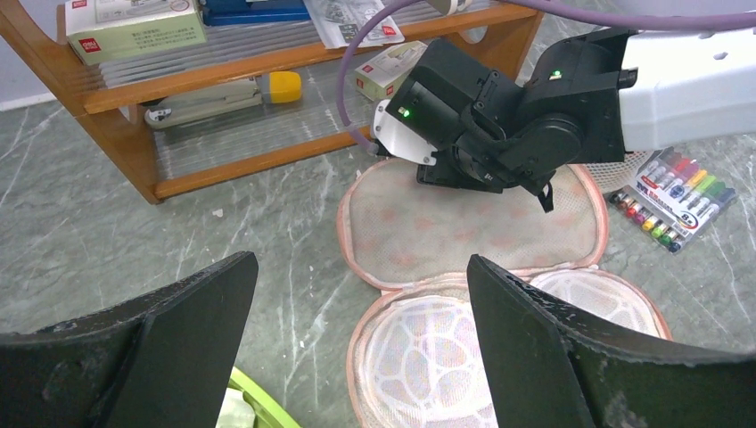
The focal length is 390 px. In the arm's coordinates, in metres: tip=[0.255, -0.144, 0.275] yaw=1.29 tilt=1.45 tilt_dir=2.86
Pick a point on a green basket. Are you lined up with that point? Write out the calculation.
Green basket: pixel (271, 410)
Where the gripper would land if lowered vertically: (359, 376)
Error right in the picture ≈ -0.065 m
Error up in the picture ≈ -0.034 m
Picture right, in the arm's axes = (cos(yaw), sin(yaw)) = (cos(1.29), sin(1.29)) = (0.277, 0.961)
Picture up, in the arm's axes = (-sin(yaw), cos(yaw)) = (-0.961, 0.277)
Move = error right × picture right + error up × picture up = -0.065 × (0.277, 0.961) + (-0.034) × (-0.961, 0.277) = (0.015, -0.072) m
Target = tip + move = (0.255, -0.144) + (0.015, -0.072) = (0.270, -0.216) m
Distance to move = √(0.015² + (-0.072)²) = 0.074 m
Lined up (within 0.02 m)? 0.074 ≥ 0.02, so no
